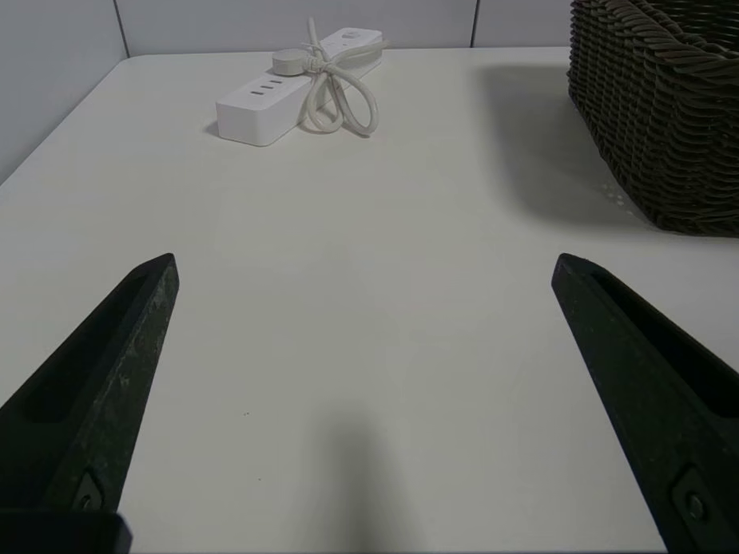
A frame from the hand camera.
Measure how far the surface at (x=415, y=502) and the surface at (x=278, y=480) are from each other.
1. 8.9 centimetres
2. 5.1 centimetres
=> 2
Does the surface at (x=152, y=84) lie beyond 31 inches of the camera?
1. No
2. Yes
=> 1
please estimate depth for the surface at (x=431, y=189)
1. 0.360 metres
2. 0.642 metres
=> 1
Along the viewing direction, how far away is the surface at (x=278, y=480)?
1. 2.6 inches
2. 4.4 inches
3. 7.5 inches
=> 3
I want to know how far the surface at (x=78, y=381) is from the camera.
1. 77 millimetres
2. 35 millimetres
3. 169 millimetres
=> 1
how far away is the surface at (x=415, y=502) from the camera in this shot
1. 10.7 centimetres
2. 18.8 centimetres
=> 2
